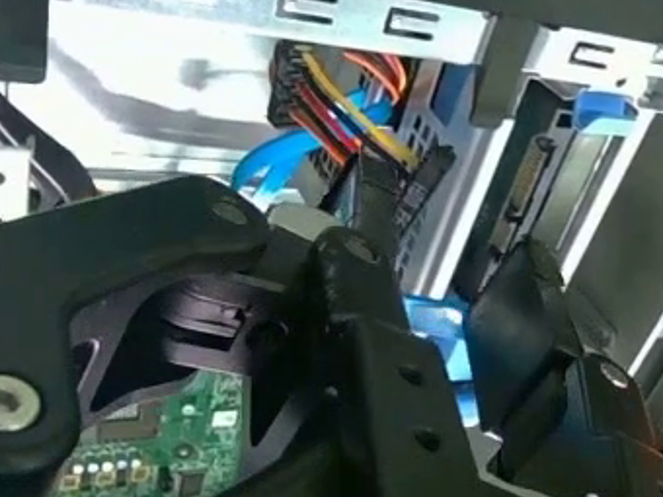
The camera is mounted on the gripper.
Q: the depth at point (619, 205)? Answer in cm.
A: 29.4 cm, roughly.
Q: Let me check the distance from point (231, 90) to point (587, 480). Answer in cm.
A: They're about 27.2 cm apart.
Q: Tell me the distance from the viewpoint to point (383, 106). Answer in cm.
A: I'd estimate 24.8 cm.
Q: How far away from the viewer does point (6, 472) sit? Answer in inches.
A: That's 2.5 in.
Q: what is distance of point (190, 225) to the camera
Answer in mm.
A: It's 104 mm away.
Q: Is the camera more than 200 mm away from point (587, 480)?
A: Nope.
